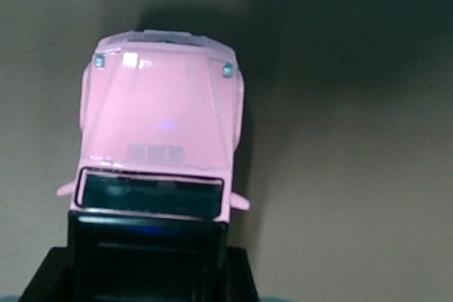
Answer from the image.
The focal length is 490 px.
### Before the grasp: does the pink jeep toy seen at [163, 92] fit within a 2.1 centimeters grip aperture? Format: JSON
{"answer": false}

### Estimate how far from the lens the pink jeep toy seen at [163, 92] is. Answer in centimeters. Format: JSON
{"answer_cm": 15.0}

